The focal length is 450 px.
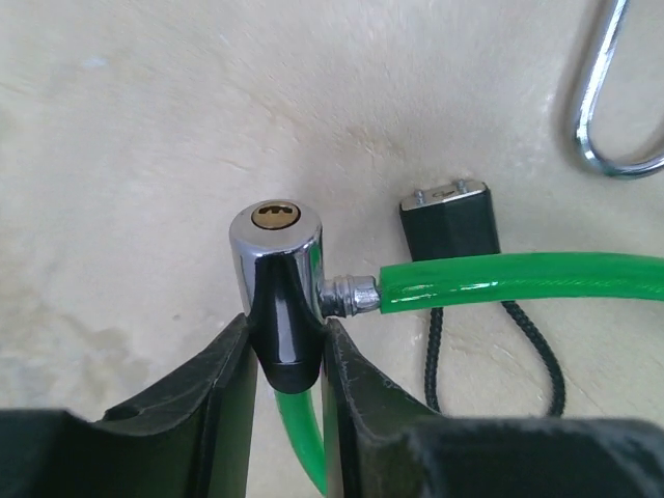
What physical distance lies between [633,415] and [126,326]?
24.5 cm

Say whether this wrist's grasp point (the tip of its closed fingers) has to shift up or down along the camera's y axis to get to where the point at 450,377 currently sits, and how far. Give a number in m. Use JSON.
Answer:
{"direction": "down", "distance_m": 0.035}

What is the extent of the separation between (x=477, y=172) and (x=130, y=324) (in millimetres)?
172

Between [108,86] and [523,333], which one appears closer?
[108,86]

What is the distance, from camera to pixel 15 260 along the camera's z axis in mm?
203

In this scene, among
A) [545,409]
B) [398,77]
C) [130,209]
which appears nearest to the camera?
[398,77]

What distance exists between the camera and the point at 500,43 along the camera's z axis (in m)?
0.163

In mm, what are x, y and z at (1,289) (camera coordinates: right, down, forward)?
(-162, 20, 209)

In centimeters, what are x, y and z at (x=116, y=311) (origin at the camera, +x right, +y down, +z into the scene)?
(-10.4, 3.0, 21.0)

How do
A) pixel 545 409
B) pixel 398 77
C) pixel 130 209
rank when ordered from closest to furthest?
1. pixel 398 77
2. pixel 130 209
3. pixel 545 409

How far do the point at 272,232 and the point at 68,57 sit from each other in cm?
13.4

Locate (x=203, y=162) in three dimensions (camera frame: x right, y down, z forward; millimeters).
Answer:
(-53, -36, 183)

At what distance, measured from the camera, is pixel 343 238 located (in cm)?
19.1

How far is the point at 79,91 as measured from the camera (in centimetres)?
17.6

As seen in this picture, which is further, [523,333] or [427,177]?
[523,333]

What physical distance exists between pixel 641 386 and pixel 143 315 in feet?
0.769

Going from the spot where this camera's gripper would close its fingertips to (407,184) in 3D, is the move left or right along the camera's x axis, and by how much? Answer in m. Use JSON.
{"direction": "right", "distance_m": 0.044}

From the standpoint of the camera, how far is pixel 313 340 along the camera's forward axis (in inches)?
4.56

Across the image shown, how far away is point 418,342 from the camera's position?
0.674 ft

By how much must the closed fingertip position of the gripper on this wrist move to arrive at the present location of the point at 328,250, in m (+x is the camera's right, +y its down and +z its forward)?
(0.012, -0.025, 0.046)

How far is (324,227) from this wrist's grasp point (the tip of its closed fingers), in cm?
5.6

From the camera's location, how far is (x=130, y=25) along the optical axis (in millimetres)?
167

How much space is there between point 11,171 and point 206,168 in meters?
0.089

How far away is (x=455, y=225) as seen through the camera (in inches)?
6.60

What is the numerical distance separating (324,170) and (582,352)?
14.2 centimetres

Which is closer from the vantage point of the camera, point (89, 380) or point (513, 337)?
point (513, 337)

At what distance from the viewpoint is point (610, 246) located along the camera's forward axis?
0.186 metres
